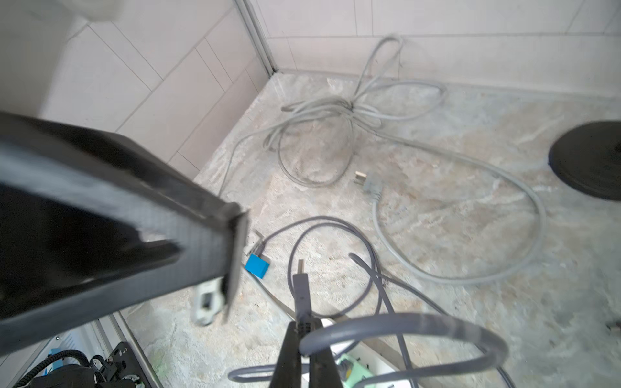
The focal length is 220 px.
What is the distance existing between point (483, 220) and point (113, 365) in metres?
0.67

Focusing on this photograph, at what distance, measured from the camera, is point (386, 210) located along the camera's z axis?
0.37 m

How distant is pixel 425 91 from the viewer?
1.482ft

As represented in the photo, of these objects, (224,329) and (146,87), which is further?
(146,87)

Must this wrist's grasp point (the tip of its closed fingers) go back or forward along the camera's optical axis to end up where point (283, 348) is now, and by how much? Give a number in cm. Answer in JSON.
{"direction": "back", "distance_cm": 1.8}

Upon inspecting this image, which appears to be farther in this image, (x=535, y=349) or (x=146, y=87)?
(x=146, y=87)

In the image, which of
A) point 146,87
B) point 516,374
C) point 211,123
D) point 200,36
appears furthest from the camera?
point 211,123

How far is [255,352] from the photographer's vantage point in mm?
342

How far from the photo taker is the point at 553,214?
11.46 inches

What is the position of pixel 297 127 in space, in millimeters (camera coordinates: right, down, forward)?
(-9, -177, 531)

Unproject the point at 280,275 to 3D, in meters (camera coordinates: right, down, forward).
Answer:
(-0.035, 0.116, 0.384)

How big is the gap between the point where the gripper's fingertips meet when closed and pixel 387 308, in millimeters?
258

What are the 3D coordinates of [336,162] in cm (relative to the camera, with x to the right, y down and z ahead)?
(7.4, -8.4, 44.9)

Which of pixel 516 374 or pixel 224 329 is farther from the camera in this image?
pixel 224 329

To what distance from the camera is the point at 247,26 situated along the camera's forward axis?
1.954ft

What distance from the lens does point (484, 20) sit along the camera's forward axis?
13.68 inches

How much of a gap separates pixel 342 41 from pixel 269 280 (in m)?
0.52

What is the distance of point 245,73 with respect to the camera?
25.54 inches

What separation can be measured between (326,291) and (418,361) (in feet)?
0.46

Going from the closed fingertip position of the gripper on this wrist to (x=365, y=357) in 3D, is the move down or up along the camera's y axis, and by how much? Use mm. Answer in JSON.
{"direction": "down", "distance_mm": 133}

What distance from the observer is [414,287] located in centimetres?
30.8

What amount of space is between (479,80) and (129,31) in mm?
695

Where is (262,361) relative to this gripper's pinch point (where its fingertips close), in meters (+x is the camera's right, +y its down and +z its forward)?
(-0.059, 0.173, 0.238)

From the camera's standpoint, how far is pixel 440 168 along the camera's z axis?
1.212 ft

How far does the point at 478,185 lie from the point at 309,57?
495 millimetres

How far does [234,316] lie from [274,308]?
0.251 ft

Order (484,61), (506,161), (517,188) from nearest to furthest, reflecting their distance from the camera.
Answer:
(517,188), (506,161), (484,61)
